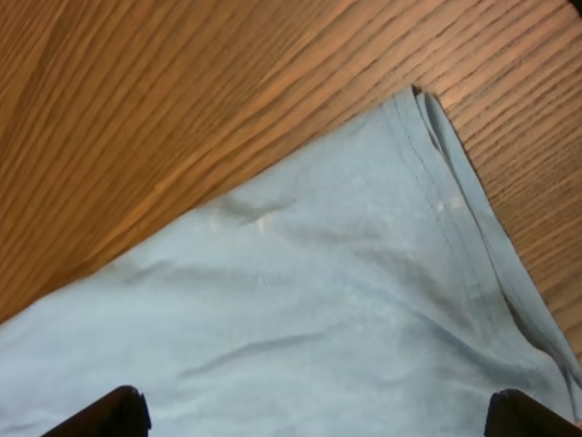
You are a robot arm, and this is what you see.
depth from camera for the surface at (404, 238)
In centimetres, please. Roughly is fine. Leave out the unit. 23
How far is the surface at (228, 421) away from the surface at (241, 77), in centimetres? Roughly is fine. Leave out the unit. 20
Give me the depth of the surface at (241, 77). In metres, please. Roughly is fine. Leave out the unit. 0.26
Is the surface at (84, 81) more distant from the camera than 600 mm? No.
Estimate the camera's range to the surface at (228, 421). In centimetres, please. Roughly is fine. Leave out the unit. 30
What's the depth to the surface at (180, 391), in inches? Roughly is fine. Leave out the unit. 12
